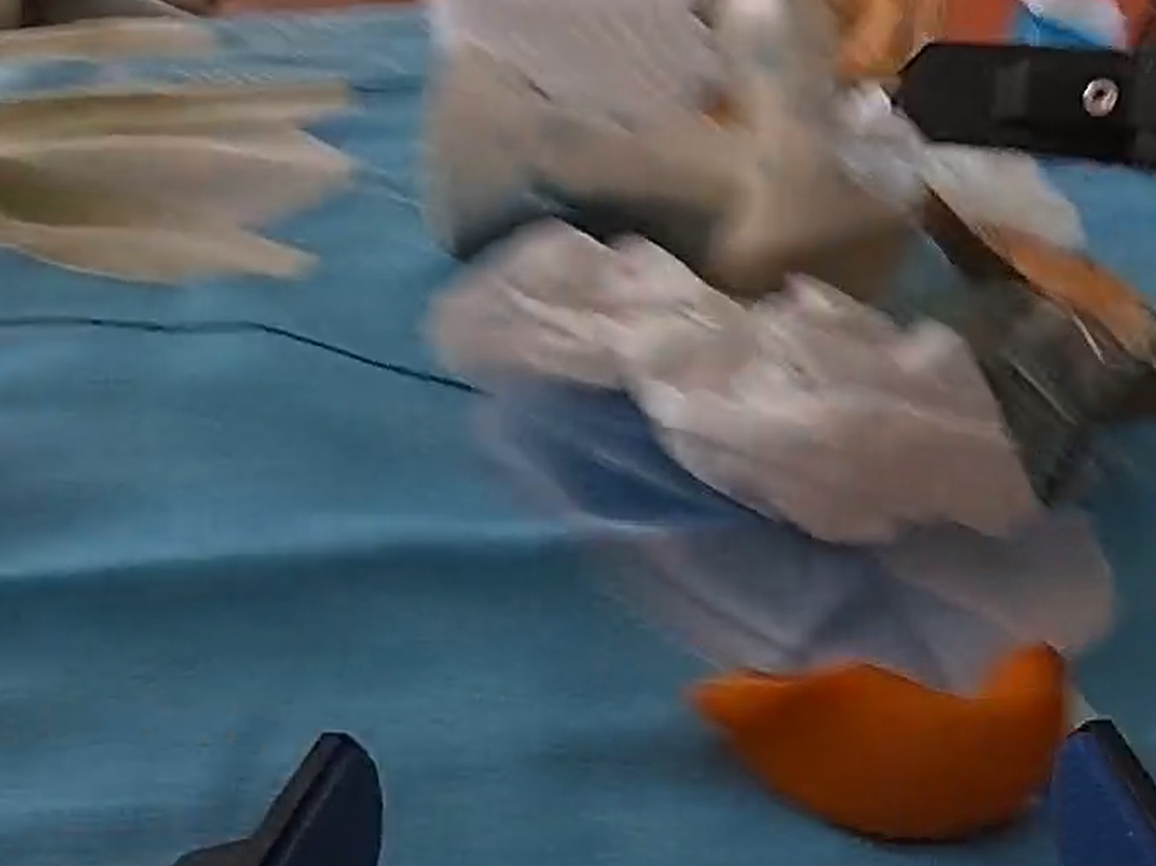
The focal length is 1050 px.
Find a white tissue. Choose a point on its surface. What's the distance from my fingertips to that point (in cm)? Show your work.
Where the fingertips would meet: at (713, 733), depth ~ 13.1 cm
White tissue: at (820, 415), depth ~ 18.8 cm
Forward = object depth - fingertip depth = 18.8 - 13.1 = 5.7 cm
Right of the fingertips ~ 1.9 cm
Down from the fingertips ~ -4.3 cm
Straight-line distance = sqrt(forward**2 + right**2 + down**2) = sqrt(5.7**2 + 1.9**2 + (-4.3)**2) = 7.4 cm
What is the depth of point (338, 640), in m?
0.15
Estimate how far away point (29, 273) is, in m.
0.20
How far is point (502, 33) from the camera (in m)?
0.23
